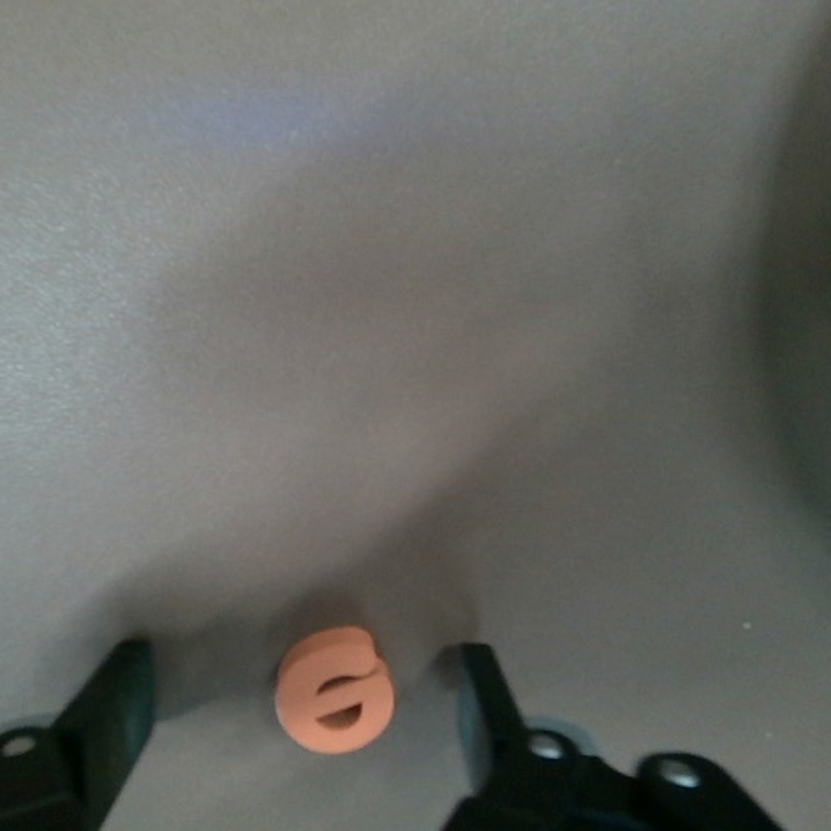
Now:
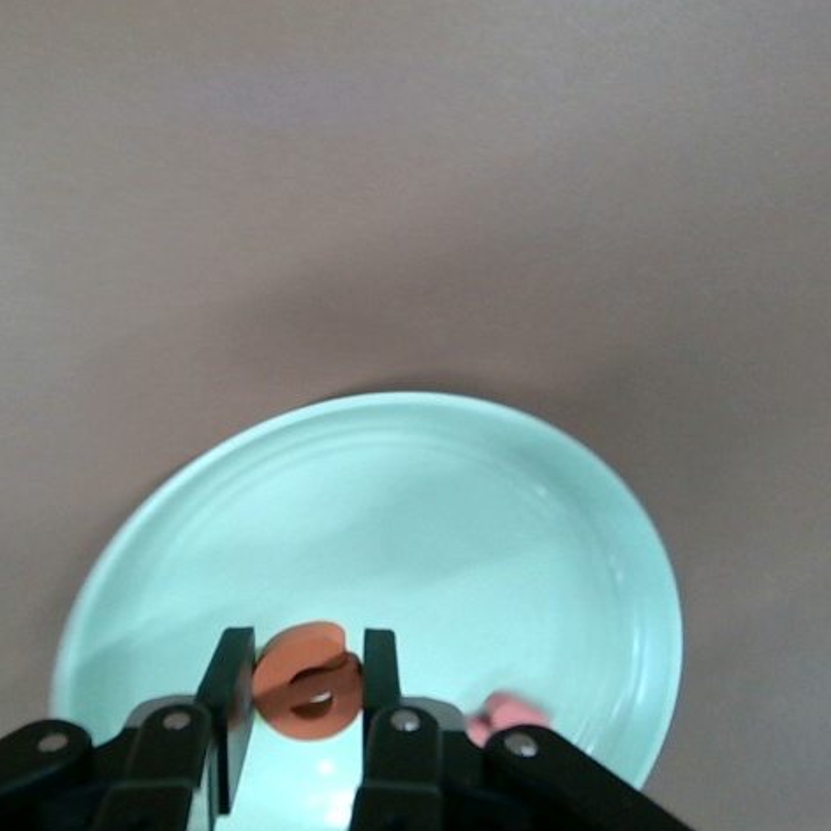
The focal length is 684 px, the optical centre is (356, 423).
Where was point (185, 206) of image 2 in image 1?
out of view
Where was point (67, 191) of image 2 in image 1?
out of view
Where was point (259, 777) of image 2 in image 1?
out of view
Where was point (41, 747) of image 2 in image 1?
on the gripper
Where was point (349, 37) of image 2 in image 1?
out of view
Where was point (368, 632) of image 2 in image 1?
on the gripper
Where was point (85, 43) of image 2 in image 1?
out of view
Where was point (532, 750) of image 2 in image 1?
on the gripper
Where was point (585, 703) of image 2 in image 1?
out of view
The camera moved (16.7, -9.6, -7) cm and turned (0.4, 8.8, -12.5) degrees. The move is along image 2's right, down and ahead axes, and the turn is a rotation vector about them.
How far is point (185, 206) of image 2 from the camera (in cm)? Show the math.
Match in image 1: out of view, so can't triangulate
Estimated depth ~ 19.8 cm
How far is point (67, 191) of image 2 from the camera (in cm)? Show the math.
Match in image 1: out of view, so can't triangulate
Estimated depth ~ 19.2 cm
